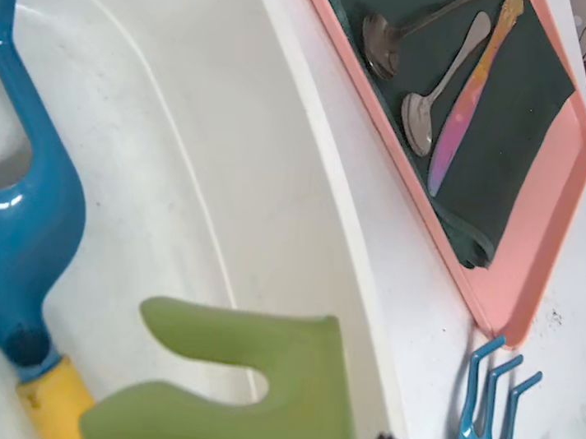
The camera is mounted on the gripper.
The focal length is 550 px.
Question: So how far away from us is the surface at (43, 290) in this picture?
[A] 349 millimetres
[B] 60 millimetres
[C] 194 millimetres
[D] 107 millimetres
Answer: C

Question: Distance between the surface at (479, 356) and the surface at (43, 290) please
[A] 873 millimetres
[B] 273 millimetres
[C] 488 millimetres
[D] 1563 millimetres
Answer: B

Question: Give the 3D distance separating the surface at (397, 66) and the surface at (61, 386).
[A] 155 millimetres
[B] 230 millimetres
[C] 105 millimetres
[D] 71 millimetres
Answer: B

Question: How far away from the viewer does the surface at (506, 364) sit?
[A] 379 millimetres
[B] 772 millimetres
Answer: A

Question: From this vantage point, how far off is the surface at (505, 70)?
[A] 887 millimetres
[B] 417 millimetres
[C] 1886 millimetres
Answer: B

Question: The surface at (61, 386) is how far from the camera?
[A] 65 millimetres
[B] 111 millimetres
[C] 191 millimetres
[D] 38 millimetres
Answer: C

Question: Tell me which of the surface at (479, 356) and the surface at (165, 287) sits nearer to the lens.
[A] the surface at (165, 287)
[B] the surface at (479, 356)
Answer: A

